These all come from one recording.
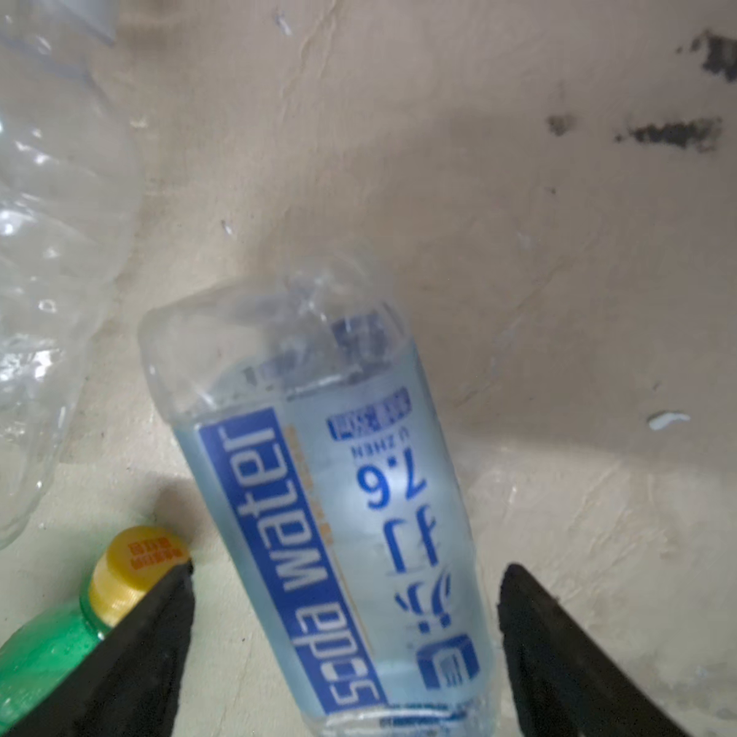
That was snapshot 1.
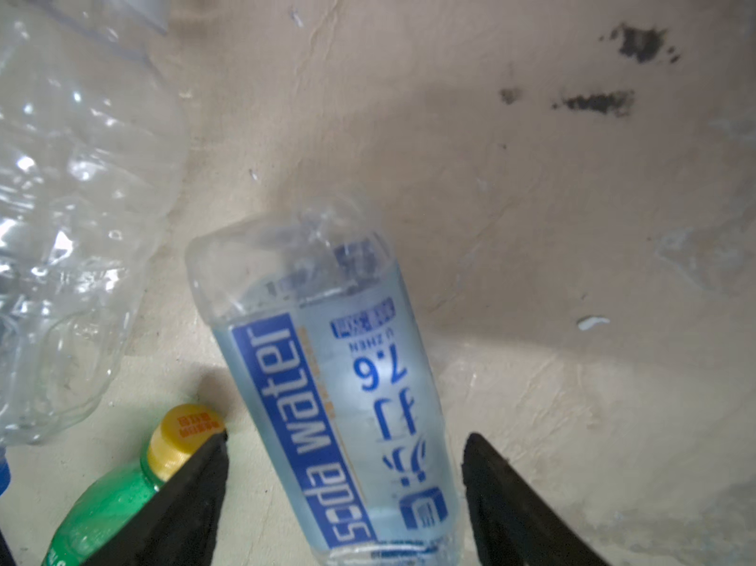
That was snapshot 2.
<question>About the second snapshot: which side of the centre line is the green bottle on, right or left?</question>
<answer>Left.</answer>
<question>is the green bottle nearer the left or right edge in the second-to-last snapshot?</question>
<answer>Left.</answer>
